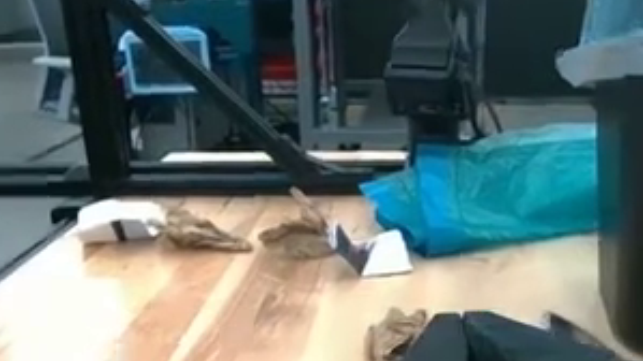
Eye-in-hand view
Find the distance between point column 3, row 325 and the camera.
52.8 centimetres.

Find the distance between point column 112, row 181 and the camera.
81.3 centimetres.

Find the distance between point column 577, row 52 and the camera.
41.6 centimetres.

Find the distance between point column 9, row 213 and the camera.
84.2 centimetres.

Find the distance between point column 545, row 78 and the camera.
479.0 centimetres.

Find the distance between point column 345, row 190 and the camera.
77.2 centimetres.

